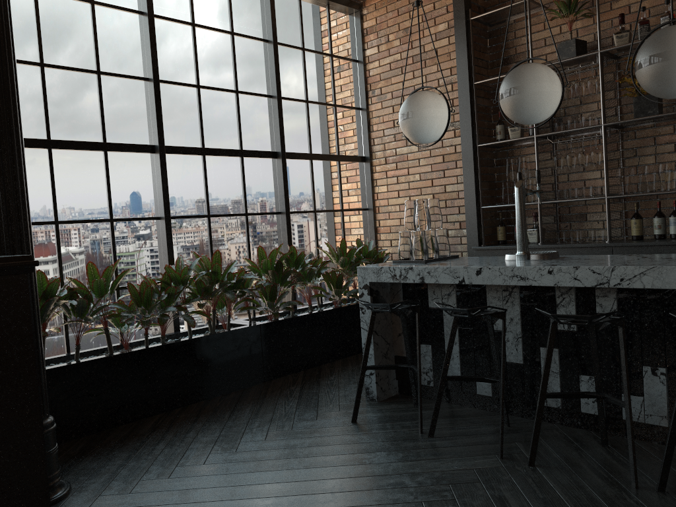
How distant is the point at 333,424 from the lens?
348 centimetres

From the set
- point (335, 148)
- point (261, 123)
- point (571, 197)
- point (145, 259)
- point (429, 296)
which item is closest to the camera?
point (429, 296)

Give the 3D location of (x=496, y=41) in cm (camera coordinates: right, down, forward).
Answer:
(151, -202, 558)

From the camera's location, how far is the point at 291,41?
18.3 feet

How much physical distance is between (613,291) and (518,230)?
0.67 metres

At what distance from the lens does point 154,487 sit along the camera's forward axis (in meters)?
2.78

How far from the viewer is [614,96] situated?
16.0ft

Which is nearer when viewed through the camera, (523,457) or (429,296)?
(523,457)

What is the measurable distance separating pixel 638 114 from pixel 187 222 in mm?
3621

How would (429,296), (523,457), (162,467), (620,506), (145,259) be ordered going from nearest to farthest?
(620,506), (523,457), (162,467), (429,296), (145,259)

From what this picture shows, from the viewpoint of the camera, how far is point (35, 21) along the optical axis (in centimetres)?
396

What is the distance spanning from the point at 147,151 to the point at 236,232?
1.03 meters

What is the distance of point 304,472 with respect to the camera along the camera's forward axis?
2833mm

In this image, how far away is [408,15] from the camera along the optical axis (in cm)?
577

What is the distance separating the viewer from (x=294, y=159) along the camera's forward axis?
5589mm

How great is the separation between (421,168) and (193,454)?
366 centimetres

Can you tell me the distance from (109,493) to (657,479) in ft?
8.05

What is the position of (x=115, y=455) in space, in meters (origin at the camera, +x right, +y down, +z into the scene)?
(-1.23, 1.11, 3.23)

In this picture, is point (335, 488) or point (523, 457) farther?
point (523, 457)

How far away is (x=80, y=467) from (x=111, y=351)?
900 millimetres

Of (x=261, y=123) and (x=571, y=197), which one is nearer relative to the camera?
(x=571, y=197)

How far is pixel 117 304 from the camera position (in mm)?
3905

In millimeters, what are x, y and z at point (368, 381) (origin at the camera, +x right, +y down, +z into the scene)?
(200, 851, 3901)
